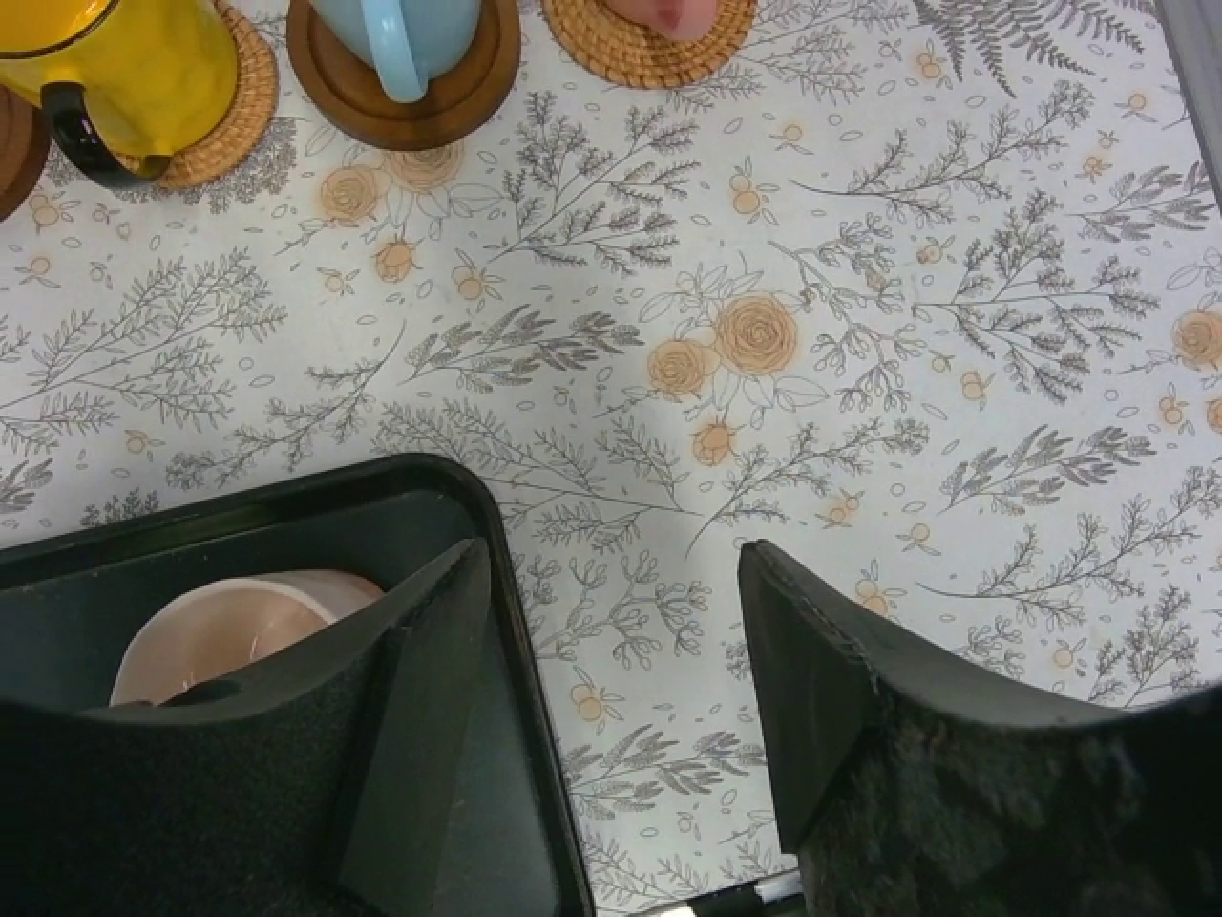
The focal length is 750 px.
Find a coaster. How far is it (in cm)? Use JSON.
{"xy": [617, 48], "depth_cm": 35.7}
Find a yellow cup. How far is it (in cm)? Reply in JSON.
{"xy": [134, 77], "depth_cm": 28.6}
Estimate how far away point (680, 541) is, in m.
0.35
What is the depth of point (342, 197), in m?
0.35
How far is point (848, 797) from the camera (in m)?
0.08
